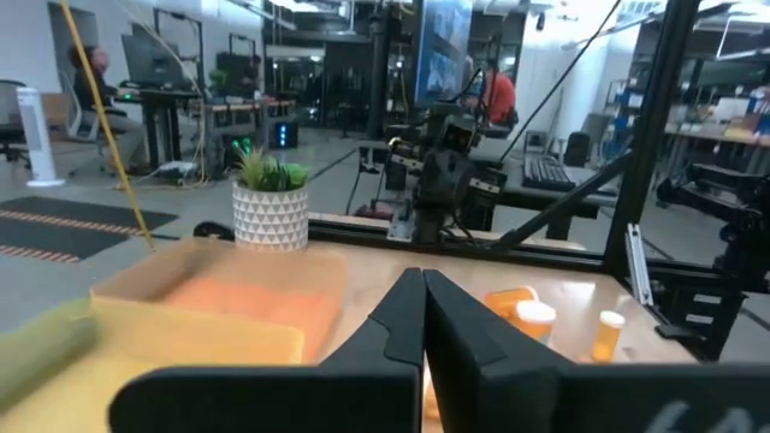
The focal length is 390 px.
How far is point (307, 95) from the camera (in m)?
5.443
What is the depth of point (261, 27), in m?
5.131
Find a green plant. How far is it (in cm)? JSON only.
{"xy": [271, 176], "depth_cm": 65.1}
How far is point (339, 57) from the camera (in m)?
5.264
